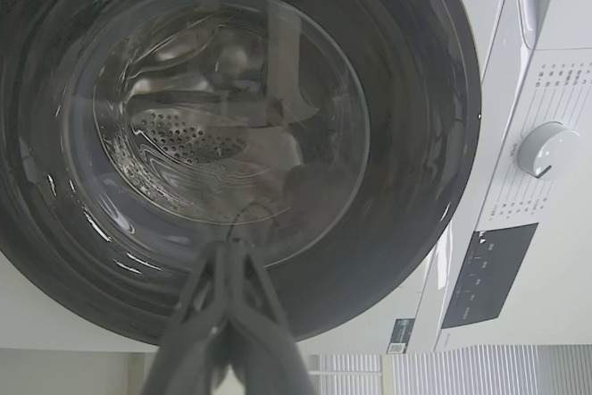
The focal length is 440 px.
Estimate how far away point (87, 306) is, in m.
0.505
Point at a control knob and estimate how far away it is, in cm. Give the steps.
Location: (547, 150)
Edges: (532, 176), (560, 123)
Span in the image = sqrt((560 - 532)**2 + (176 - 123)**2) = 60 px
Actual span ~ 5.7 cm
Distance from the camera = focal length * actual span / span in the image = 440 * 5.7 / 60 = 41.8 cm
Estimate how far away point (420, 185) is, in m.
0.419
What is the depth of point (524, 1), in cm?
37.1
